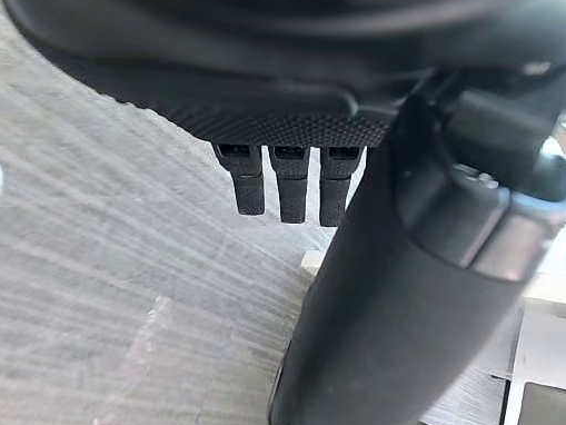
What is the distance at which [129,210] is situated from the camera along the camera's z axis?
2.083ft

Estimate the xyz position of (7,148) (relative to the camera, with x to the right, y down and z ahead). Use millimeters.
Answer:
(-404, -92, 540)

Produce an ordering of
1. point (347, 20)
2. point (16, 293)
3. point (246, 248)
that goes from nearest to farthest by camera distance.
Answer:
point (347, 20) → point (16, 293) → point (246, 248)

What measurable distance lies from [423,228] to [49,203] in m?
0.650

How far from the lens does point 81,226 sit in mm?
591

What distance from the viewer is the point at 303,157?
0.134 m

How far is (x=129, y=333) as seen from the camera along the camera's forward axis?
63.7cm

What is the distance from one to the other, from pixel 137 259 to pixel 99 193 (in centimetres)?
13.2

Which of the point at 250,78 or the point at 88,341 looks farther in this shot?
the point at 88,341

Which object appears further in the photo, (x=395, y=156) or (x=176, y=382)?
(x=176, y=382)

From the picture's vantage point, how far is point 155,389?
2.180 feet

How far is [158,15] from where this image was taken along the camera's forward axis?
46 millimetres

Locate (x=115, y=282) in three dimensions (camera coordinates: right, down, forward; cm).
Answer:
(-29.9, 12.6, 62.1)

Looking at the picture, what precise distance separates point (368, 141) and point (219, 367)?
0.794m

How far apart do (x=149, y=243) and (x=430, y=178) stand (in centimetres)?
67.2

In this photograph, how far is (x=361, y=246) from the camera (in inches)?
1.93

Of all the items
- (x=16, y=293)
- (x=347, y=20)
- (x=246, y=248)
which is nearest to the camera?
(x=347, y=20)

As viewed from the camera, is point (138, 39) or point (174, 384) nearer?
point (138, 39)

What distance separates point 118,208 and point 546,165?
26.10 inches

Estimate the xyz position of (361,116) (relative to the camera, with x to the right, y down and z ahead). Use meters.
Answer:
(0.015, -0.017, 0.061)

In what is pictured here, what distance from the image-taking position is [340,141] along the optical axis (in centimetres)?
8.3

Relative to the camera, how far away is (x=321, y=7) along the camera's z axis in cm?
4.2

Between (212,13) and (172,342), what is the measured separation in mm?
738
